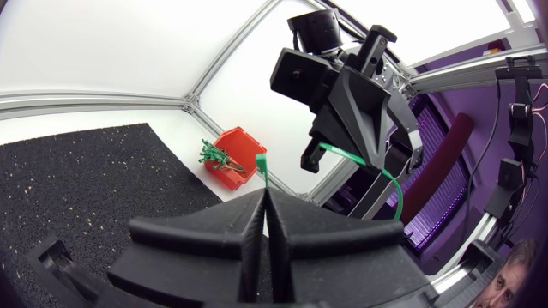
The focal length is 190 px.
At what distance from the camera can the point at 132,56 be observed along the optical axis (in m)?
0.379

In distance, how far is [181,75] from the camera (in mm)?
662

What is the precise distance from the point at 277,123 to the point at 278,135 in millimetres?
48

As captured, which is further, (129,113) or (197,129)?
(197,129)

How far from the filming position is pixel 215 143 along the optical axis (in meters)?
0.531

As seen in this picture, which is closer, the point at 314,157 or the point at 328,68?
the point at 328,68

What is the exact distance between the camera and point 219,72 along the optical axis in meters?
0.799

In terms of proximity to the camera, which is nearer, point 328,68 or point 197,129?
point 328,68

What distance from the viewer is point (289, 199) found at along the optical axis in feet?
0.272

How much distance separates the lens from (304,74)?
173mm

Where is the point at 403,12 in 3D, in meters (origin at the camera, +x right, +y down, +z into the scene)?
(0.428, -0.440, 0.394)

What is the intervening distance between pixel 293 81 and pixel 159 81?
60.7 centimetres

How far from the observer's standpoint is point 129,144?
0.357 metres

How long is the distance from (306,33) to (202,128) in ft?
2.285

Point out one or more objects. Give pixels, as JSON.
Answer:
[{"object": "curved tie", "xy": [389, 175]}]

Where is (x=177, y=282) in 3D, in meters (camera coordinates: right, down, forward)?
(-0.018, 0.025, 0.028)

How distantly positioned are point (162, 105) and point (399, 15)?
0.913 meters

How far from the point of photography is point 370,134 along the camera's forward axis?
0.122 meters
